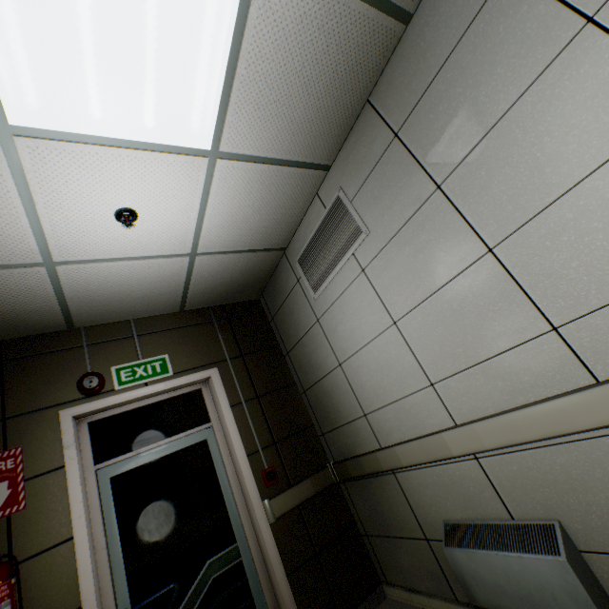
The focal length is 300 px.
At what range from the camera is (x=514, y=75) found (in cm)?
143

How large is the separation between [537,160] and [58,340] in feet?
12.4

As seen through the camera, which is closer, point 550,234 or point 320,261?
point 550,234

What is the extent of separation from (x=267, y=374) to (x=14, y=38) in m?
3.03

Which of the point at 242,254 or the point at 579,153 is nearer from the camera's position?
the point at 579,153

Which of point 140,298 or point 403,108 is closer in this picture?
point 403,108

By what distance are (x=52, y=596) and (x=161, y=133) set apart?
3038 millimetres

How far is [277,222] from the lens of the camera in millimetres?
2824

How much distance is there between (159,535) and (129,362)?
1.50 m

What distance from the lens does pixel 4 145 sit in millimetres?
1484

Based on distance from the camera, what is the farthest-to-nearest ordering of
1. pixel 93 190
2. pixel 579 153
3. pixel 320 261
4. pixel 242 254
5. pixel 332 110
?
pixel 242 254 > pixel 320 261 > pixel 332 110 > pixel 93 190 > pixel 579 153

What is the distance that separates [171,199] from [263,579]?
10.4 feet

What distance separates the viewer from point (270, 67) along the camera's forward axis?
1675mm

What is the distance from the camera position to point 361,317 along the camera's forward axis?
2.52 m

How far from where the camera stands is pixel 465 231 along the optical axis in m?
1.72

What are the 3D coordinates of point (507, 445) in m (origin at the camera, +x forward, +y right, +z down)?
(1.67, 1.12, 0.78)

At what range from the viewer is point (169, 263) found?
2684 millimetres

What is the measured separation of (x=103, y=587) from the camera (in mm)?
2203

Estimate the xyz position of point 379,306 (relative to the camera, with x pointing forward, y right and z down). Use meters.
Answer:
(2.34, 0.57, 0.02)

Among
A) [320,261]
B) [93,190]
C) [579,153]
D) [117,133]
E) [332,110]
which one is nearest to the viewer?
[579,153]

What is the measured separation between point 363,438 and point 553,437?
1.52 m

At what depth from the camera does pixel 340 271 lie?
2.64 metres

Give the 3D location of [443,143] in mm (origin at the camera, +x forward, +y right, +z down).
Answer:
(1747, 800, -925)
